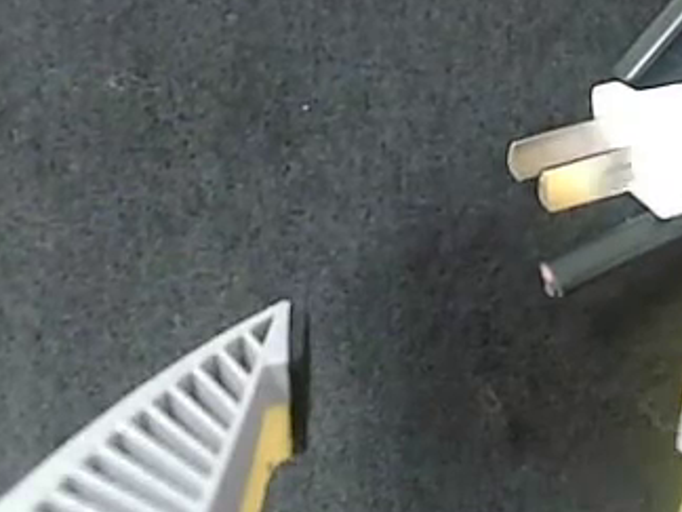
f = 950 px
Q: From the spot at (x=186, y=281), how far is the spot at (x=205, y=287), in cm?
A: Somewhere around 0.3 centimeters.
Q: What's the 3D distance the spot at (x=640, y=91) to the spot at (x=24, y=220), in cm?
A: They're about 9.9 centimeters apart.
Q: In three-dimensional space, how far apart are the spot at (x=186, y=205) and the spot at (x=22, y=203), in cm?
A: They're about 2.7 centimeters apart.
